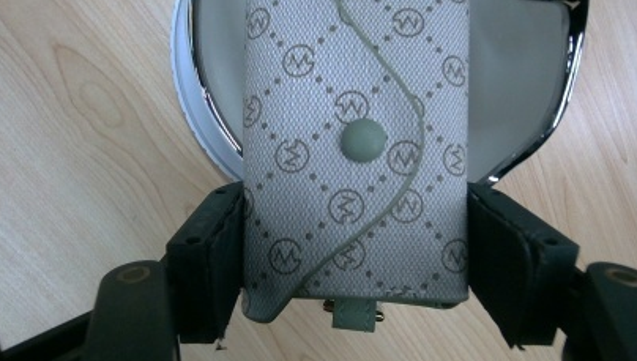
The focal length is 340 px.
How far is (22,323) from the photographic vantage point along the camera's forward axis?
0.568 feet

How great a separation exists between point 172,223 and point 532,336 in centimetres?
16.9

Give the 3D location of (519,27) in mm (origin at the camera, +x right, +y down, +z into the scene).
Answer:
(73, -56, 123)

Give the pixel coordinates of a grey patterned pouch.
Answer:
[355, 152]

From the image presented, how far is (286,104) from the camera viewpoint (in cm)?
7.7

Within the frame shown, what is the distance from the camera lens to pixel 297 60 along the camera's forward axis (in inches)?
3.06

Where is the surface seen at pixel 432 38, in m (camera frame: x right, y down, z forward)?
(0.026, -0.032, 0.078)

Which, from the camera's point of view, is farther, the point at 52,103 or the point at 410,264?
the point at 52,103

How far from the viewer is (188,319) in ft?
0.23

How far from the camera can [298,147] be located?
0.08 metres

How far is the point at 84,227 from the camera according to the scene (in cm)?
17.5

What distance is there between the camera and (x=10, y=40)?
6.26 inches

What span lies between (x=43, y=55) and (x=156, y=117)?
5.6 cm

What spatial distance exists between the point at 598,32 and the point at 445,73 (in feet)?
0.83

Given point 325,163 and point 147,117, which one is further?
point 147,117

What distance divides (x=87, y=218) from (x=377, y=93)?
16.9 centimetres

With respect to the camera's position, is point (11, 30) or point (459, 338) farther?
point (459, 338)

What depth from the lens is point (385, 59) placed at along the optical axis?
7.7 cm
